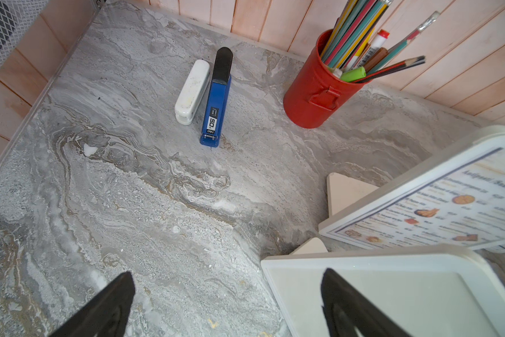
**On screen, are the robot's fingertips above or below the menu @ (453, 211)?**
The robot's fingertips appear below the menu @ (453, 211) in the 2D image.

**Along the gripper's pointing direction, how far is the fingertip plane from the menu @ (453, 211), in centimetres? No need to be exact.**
The fingertips would draw even with the menu @ (453, 211) after a forward move of 10 centimetres.

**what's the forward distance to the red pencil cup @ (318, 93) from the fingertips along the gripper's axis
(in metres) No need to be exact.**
The axial distance from the jaws to the red pencil cup @ (318, 93) is 0.24 metres.

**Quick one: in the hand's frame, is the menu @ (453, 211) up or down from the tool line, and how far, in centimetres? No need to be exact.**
For the arm to point straight at the menu @ (453, 211), its up/down shift in the tool frame is 4 centimetres down.

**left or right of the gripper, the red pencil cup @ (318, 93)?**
To center on the red pencil cup @ (318, 93), the arm must translate right.

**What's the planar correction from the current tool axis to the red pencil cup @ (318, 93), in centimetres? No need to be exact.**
The alignment correction needed for the red pencil cup @ (318, 93) in the gripper's frame is 14 centimetres right and 5 centimetres up.

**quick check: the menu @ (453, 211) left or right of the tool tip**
The side of the gripper that the menu @ (453, 211) is on is the right.

